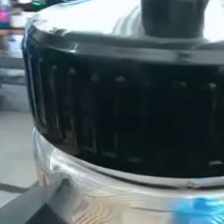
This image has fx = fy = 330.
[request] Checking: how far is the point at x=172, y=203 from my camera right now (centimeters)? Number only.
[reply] 6.1
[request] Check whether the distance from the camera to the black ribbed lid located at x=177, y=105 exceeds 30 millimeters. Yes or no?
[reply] yes
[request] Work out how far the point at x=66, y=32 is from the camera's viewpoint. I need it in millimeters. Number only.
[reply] 59
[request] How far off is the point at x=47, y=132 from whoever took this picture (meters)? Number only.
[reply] 0.066
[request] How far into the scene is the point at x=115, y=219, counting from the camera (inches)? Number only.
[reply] 2.6
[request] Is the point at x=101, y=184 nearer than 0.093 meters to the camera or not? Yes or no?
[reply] yes
